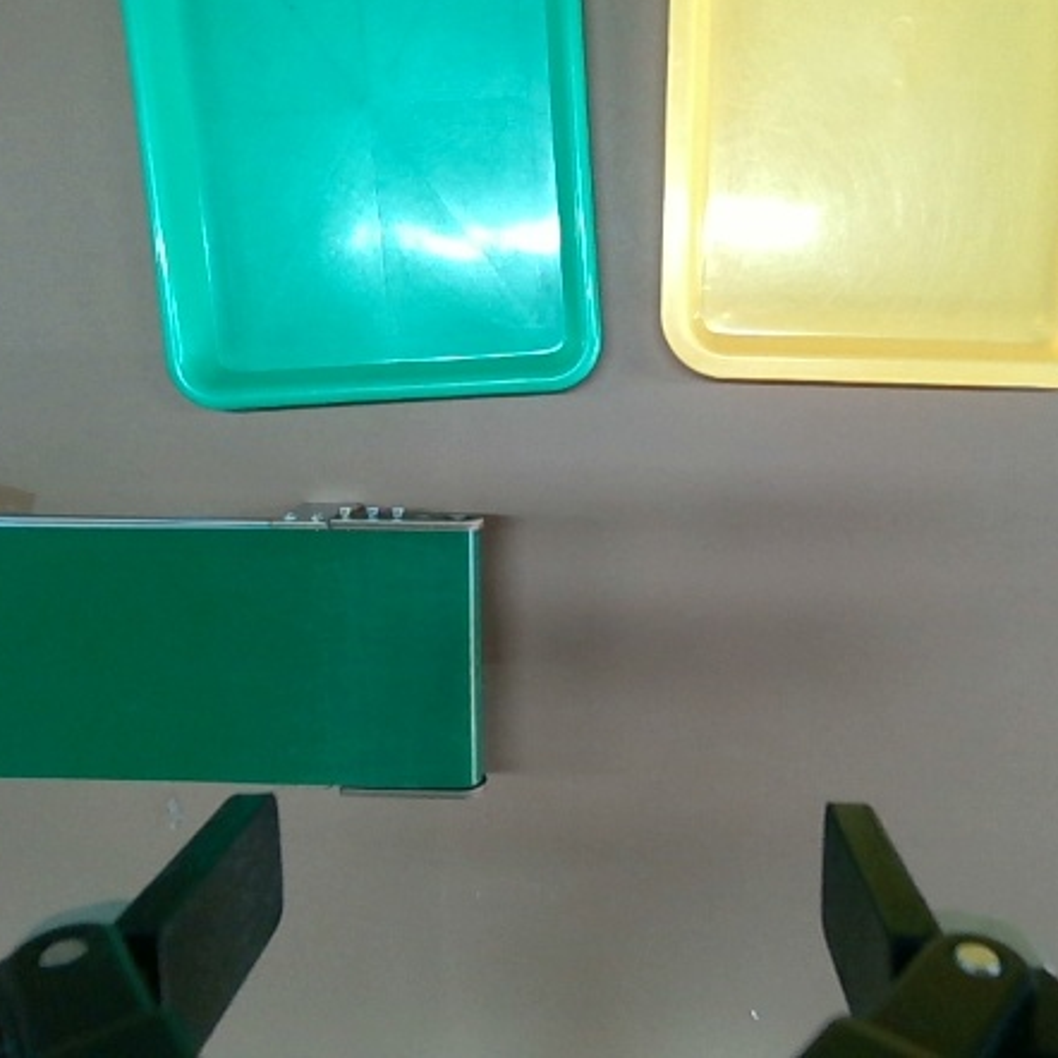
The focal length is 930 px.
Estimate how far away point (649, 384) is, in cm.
55.6
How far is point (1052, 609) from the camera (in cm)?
57.3
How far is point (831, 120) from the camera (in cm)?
52.9
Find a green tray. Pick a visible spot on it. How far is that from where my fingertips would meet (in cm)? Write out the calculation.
Where the fingertips would meet: at (560, 824), depth ≈ 16.4 cm
Green tray: at (362, 106), depth ≈ 53.4 cm
Forward = object depth - fingertip depth = 53.4 - 16.4 = 37.0 cm
Right of the fingertips ≈ -13.9 cm
Down from the fingertips ≈ -28.1 cm
Total distance = sqrt(forward^2 + right^2 + down^2) = sqrt(37.0^2 + (-13.9)^2 + (-28.1)^2) = 48.5 cm
